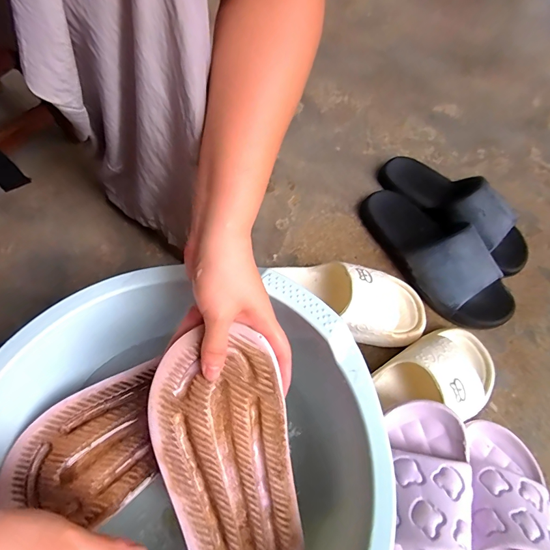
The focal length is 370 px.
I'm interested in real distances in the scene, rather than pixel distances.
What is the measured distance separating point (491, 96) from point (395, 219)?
1.667 feet

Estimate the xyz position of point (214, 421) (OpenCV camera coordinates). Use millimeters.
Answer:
(-51, 124, 312)

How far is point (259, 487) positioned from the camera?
31.9 centimetres

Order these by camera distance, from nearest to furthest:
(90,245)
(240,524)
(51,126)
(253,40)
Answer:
(253,40), (240,524), (90,245), (51,126)

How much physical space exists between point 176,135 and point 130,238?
270 mm

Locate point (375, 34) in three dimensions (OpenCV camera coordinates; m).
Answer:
(0.248, -0.594, 0.907)

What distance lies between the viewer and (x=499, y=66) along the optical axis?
889 millimetres

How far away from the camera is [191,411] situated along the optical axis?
12.07 inches

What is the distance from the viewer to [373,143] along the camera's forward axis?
0.69m

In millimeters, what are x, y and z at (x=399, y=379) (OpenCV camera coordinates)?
(150, 126, 445)

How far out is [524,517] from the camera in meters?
0.35

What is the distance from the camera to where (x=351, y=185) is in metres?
0.63

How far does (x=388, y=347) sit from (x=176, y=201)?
0.33m

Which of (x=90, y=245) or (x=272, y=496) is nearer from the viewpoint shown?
(x=272, y=496)

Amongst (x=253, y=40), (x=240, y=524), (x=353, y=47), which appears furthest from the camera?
(x=353, y=47)

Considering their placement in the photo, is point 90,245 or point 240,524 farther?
point 90,245

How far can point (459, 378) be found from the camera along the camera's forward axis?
415 millimetres

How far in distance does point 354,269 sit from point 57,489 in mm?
385

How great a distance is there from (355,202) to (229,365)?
0.40 metres

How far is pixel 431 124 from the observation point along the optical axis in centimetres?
73.4

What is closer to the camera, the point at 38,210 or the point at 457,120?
the point at 38,210

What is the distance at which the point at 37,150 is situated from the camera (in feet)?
2.04

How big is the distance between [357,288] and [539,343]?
0.28 m
